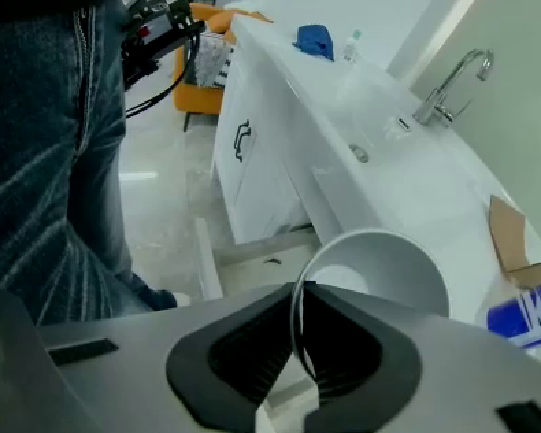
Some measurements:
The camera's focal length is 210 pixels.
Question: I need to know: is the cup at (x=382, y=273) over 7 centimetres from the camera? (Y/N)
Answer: Y

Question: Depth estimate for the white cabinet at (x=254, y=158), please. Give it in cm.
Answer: It's roughly 52.6 centimetres from the lens.

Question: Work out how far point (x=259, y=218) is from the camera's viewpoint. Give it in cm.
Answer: Close to 54.4 centimetres.

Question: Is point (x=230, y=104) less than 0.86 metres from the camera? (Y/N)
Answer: Y

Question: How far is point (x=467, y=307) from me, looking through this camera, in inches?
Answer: 6.2 inches.

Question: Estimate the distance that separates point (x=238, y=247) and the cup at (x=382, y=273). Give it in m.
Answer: I get 0.270 metres.

